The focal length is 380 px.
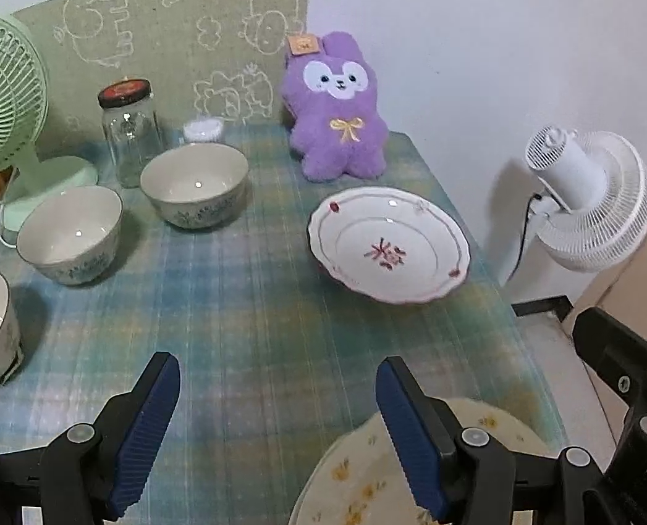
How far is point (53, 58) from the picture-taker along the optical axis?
41.9 centimetres

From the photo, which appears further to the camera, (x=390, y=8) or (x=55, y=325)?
(x=390, y=8)

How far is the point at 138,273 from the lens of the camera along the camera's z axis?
0.377m

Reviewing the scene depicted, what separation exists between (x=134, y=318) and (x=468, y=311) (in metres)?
0.339

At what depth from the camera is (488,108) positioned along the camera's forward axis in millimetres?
644

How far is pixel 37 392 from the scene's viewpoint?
26.5 centimetres

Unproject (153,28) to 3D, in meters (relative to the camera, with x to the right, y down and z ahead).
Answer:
(-0.239, -0.348, 0.439)

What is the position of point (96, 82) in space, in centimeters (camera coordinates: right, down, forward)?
(-35.1, -28.9, 47.3)

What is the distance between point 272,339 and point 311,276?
8.6cm

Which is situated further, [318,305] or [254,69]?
[254,69]

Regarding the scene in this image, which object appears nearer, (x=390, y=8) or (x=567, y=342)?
(x=390, y=8)

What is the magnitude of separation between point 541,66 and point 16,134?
85.5cm

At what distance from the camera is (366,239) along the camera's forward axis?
1.409ft

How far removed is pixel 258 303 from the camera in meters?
0.366

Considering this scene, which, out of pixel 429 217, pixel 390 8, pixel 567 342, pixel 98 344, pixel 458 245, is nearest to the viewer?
pixel 98 344

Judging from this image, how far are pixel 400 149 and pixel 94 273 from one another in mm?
484

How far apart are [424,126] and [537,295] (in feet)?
2.969

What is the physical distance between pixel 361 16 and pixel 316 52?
0.357ft

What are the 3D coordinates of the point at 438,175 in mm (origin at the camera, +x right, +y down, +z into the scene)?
(239, -176, 743)

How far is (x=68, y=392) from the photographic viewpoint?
272 mm

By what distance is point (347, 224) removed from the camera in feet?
1.440

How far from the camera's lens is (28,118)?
0.304 metres

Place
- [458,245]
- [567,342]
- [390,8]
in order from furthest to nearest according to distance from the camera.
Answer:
[567,342], [390,8], [458,245]
